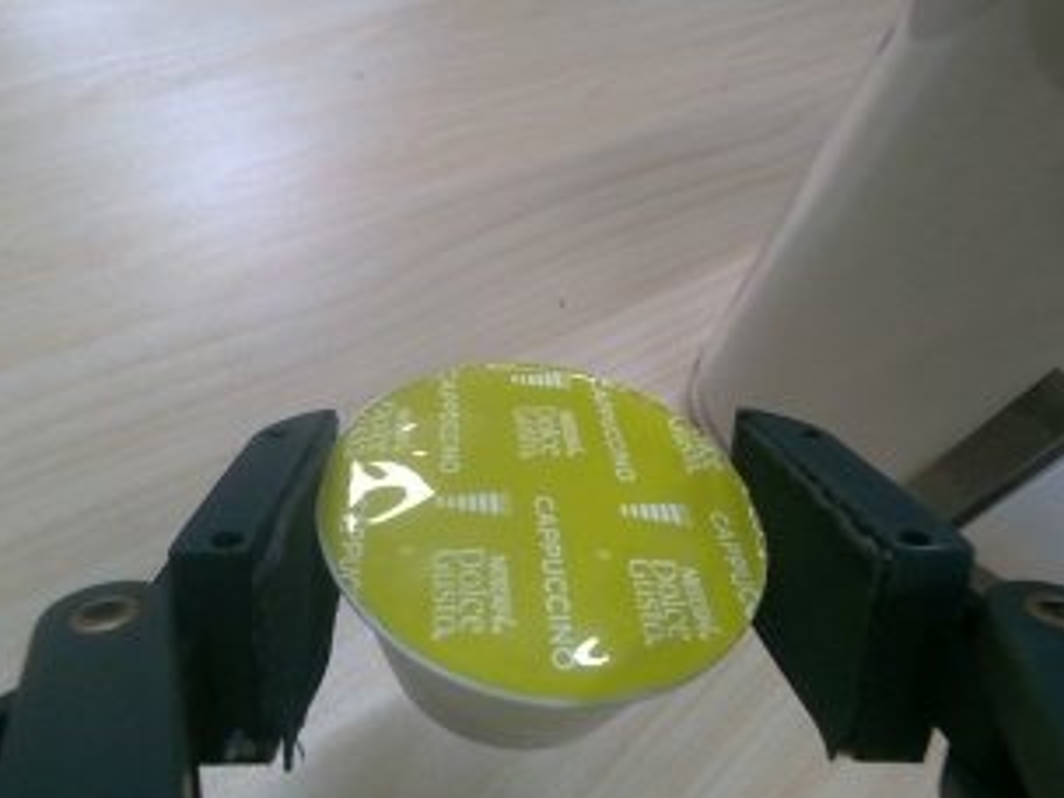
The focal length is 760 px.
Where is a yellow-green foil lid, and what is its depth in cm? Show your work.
Pixel: (540, 533)
Edge pixels: (329, 463), (754, 605)
Span in pixels = √((754 − 329)² + (605 − 463)²) = 448 px
True span ≈ 4.7 cm
Depth = focal length × true span ÷ span in pixels = 760 × 4.7 ÷ 448 = 8.0 cm
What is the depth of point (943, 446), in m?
0.17
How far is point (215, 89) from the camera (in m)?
0.29
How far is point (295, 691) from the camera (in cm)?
8.0
